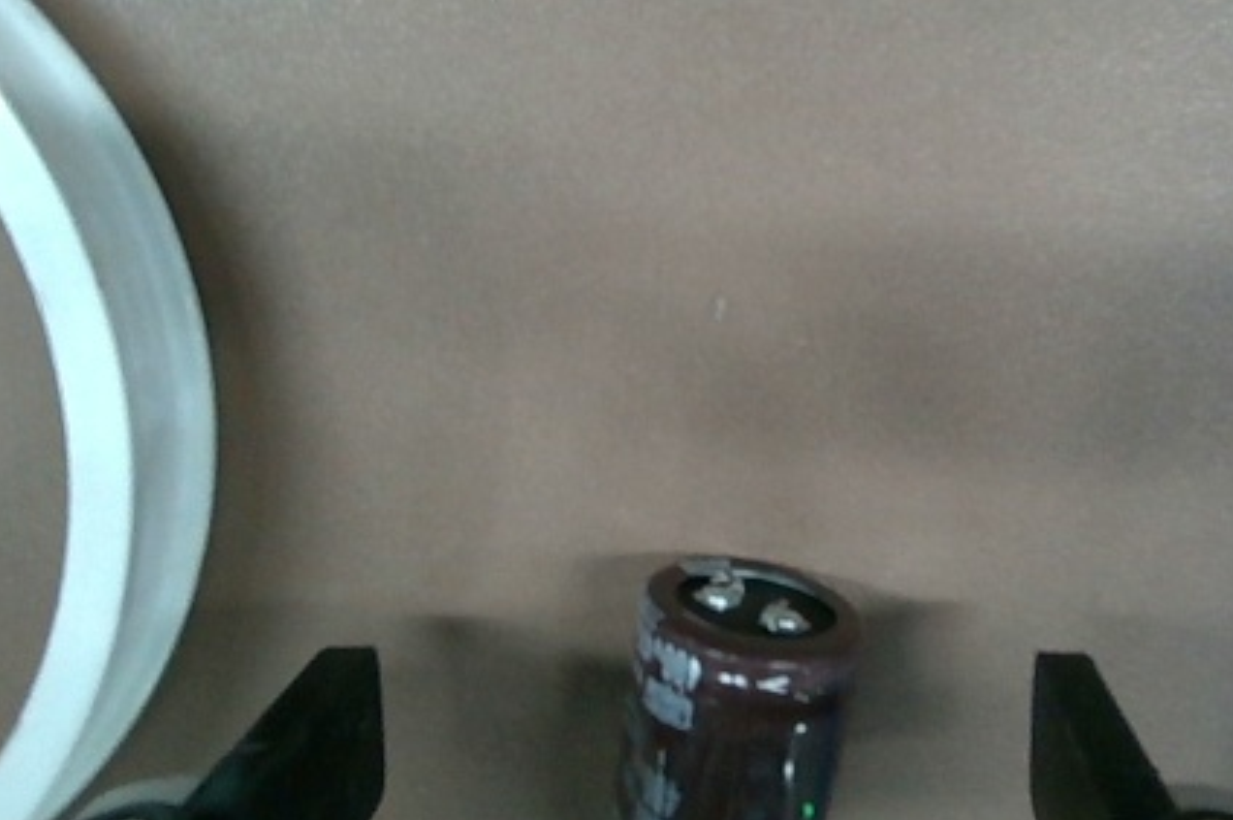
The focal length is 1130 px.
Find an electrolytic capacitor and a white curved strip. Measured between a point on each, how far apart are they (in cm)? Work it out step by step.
Electrolytic capacitor: at (716, 804), depth ≈ 13.2 cm
White curved strip: at (114, 367), depth ≈ 12.8 cm
Gap in the image plane ≈ 8.6 cm
Depth gap = 13.2 - 12.8 = 0.4 cm
Straight-line distance = √(gap in the image plane² + depth gap²) = √(8.6² + 0.4²) = 8.6 cm
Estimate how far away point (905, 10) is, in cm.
15.0
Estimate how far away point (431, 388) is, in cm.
15.3
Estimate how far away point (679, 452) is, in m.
0.156
